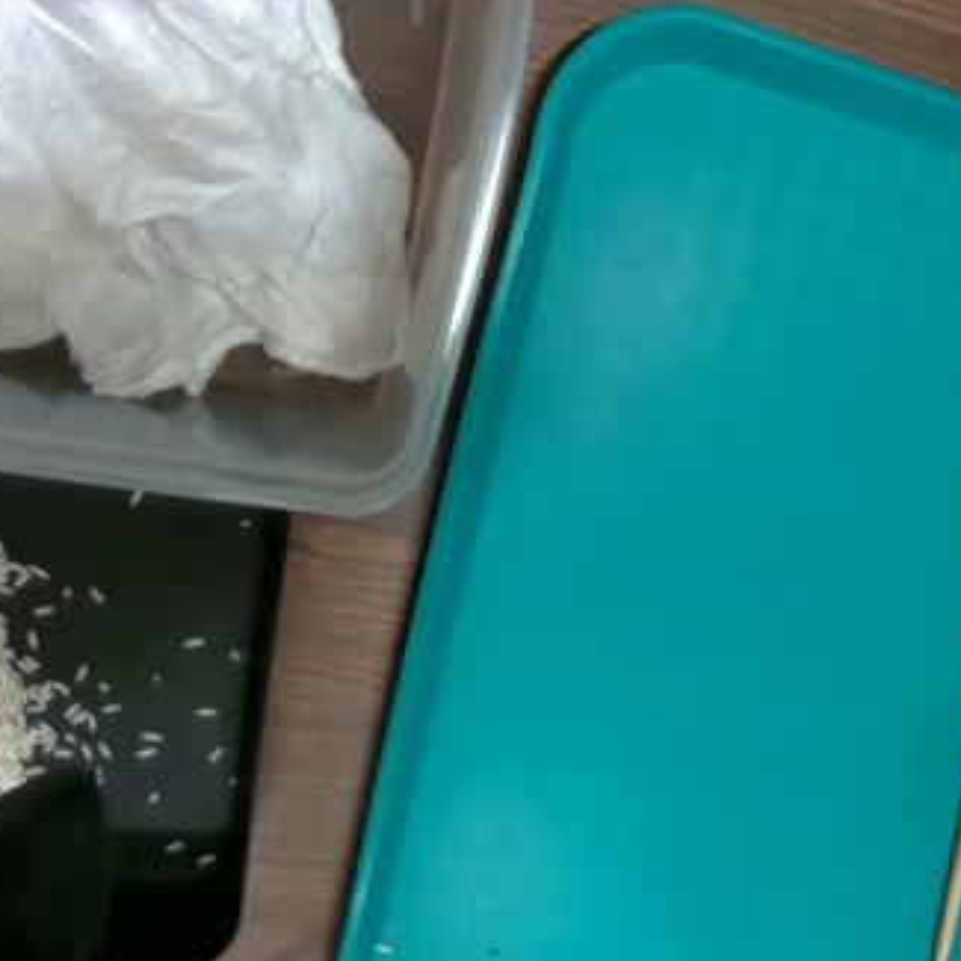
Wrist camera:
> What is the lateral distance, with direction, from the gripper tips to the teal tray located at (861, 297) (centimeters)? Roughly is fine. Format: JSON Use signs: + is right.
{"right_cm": 10}
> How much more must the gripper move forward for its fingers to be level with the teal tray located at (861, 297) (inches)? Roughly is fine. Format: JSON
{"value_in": 11}
